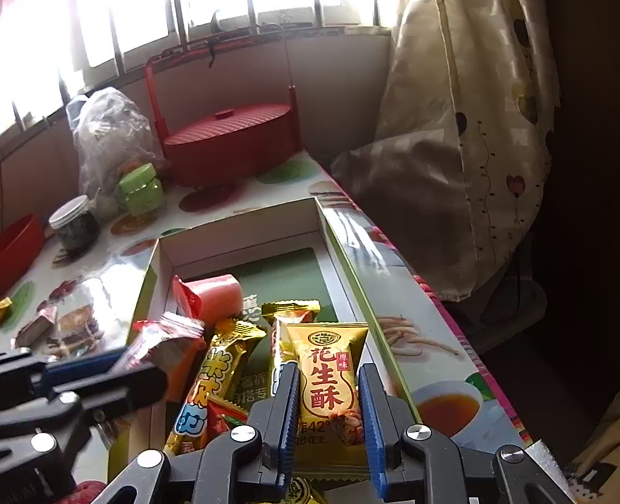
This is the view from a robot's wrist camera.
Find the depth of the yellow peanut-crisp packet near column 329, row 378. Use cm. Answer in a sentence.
The distance between the lens and the yellow peanut-crisp packet near column 329, row 378 is 11.0 cm.
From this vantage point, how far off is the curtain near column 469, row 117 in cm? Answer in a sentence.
From the lens, the curtain near column 469, row 117 is about 45.8 cm away.
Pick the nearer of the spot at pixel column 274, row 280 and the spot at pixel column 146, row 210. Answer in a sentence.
Of the spot at pixel column 274, row 280 and the spot at pixel column 146, row 210, the camera is closer to the spot at pixel column 274, row 280.
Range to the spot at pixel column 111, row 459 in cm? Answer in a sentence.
The distance between the lens and the spot at pixel column 111, row 459 is 10.3 cm.
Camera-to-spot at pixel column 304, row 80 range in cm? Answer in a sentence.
From the viewpoint of this photo, the spot at pixel column 304, row 80 is 59.0 cm away.
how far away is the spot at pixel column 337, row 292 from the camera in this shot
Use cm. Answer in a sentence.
In this image, the depth of the spot at pixel column 337, row 292 is roughly 21.9 cm.
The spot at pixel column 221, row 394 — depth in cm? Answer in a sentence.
The distance between the lens and the spot at pixel column 221, row 394 is 14.4 cm.
